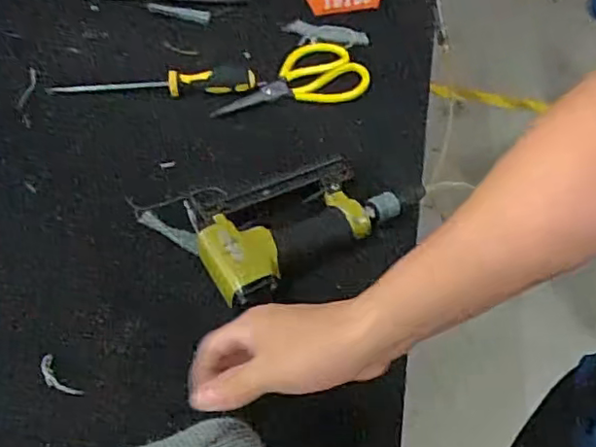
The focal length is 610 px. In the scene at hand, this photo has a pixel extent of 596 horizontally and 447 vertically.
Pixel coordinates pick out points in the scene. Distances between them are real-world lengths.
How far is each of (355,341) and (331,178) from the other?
29.6cm

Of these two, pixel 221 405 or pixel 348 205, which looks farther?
pixel 348 205

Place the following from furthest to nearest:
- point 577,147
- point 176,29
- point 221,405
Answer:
1. point 176,29
2. point 221,405
3. point 577,147

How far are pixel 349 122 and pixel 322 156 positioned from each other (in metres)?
0.062

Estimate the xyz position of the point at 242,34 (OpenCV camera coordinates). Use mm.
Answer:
(-76, -258, 831)

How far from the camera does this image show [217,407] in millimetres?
419

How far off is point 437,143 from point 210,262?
4.299 ft

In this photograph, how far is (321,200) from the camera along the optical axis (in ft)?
2.126

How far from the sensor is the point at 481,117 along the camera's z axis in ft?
6.125

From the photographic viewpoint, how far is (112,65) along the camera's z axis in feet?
2.649

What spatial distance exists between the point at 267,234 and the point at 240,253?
0.133 ft

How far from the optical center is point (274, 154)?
0.749 metres

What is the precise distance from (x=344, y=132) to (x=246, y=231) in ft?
0.774

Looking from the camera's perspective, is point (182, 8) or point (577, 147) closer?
point (577, 147)

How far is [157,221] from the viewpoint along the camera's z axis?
61.6 cm

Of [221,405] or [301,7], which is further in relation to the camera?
[301,7]

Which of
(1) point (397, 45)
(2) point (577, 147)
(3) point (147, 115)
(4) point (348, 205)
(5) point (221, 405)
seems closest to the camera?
(2) point (577, 147)

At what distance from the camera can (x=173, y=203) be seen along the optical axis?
64.7cm

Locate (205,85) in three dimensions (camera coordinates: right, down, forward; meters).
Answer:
(-0.114, -0.171, 0.751)

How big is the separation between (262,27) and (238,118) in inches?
6.52

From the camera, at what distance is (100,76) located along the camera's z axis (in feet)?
2.638

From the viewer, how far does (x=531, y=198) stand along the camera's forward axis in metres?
0.367

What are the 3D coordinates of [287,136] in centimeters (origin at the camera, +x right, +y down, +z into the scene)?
(-1.3, -10.8, 75.4)
